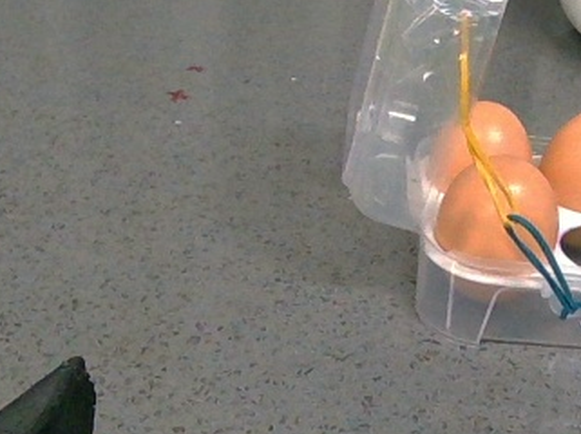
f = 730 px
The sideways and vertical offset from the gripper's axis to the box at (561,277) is 0.068 meters to the right and 0.058 meters down.
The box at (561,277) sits 0.145 meters from the gripper's fingertips.
